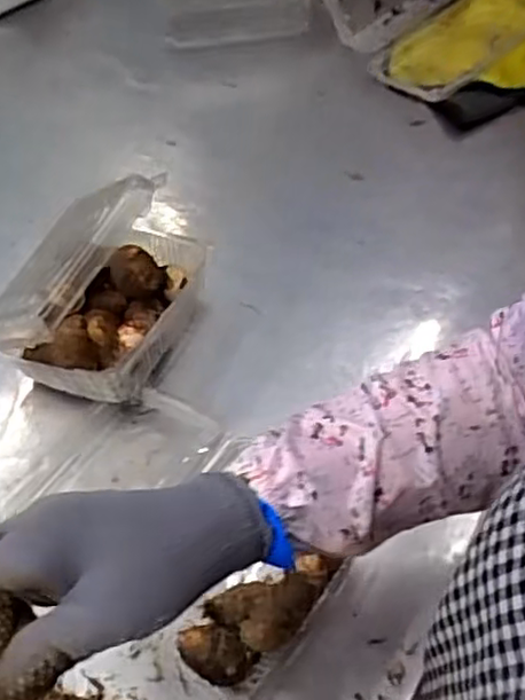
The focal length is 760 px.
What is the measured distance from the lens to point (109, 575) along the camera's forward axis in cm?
30.3

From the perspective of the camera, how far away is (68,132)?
852 mm

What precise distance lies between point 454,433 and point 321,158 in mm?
486

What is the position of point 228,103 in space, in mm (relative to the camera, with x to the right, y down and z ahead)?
(-37, -275, 887)

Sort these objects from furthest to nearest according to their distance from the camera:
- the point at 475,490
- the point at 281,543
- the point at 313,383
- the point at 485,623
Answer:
the point at 313,383 > the point at 475,490 > the point at 281,543 > the point at 485,623

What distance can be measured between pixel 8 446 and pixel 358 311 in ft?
1.062

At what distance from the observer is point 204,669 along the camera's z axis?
1.614 ft

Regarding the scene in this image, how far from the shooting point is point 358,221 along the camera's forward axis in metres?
0.743

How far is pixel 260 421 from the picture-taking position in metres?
0.632

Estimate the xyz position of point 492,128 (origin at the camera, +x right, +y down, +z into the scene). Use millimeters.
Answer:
(237, -226, 804)

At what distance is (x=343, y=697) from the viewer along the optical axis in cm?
50.6

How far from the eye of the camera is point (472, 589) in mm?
318

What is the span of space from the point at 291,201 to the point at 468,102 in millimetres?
214

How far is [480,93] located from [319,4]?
7.96 inches

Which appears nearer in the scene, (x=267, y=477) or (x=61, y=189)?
(x=267, y=477)

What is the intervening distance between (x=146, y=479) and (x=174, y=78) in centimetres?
50.0

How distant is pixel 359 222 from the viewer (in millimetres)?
742

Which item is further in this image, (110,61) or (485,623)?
(110,61)

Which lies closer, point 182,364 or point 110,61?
point 182,364

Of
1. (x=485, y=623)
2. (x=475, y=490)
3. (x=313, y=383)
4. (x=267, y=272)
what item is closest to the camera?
(x=485, y=623)

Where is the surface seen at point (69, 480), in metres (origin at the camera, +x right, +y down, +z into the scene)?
(-0.156, 0.106, 0.612)

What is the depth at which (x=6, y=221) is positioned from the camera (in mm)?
781

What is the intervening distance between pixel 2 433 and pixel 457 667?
1.453 ft
